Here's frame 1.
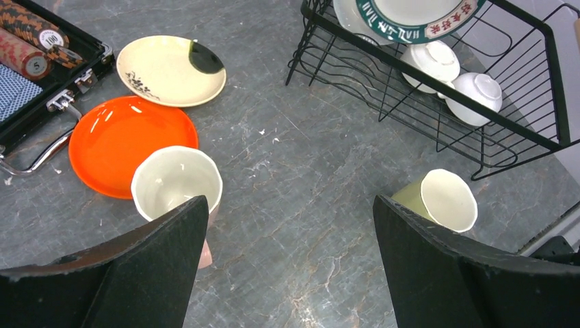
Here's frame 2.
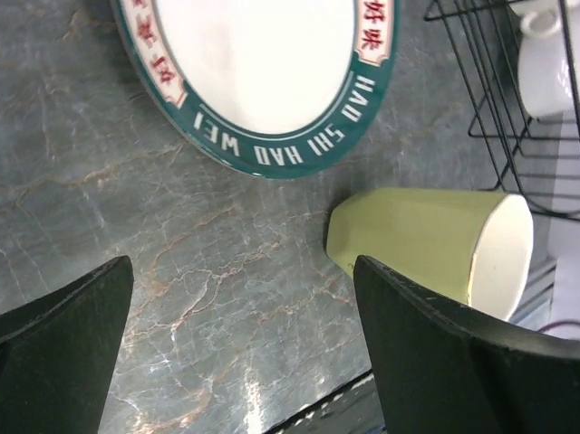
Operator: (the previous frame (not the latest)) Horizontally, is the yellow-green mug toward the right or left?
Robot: Right.
